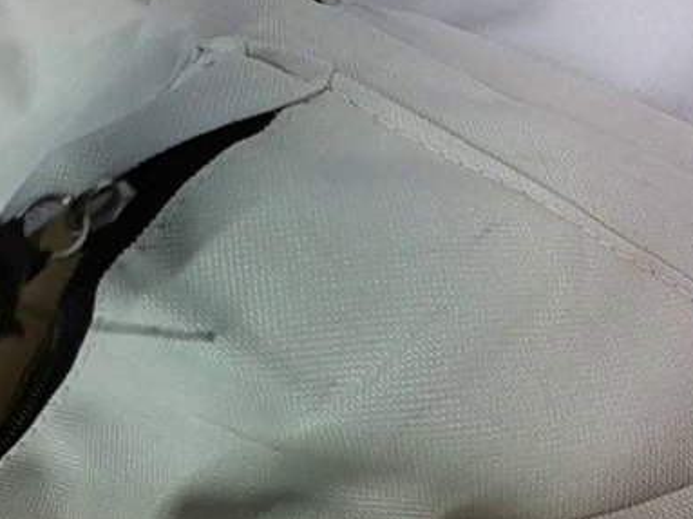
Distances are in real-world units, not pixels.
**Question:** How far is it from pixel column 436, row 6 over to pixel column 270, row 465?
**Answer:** Around 21.7 centimetres.

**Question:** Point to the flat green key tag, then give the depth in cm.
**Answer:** I don't see a flat green key tag.

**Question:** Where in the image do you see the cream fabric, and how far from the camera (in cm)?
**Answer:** column 438, row 299, 10.1 centimetres

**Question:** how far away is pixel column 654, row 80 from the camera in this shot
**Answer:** Around 22.2 centimetres.

